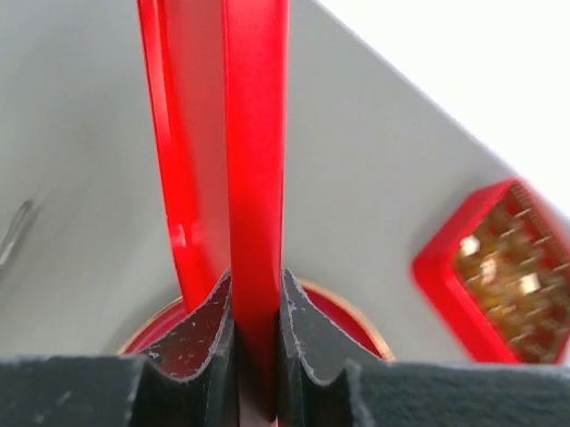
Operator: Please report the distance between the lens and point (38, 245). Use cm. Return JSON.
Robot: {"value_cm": 33.6}
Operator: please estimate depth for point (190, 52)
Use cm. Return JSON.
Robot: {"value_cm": 18.1}
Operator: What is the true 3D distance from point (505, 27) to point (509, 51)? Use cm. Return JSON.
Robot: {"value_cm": 3.0}
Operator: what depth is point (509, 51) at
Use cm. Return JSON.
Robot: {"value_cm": 49.3}
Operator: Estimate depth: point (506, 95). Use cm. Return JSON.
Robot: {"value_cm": 53.9}
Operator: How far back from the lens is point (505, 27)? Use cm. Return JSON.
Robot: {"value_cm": 47.5}
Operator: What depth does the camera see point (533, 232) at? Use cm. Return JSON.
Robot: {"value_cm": 54.3}
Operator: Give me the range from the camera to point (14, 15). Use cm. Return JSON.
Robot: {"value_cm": 37.2}
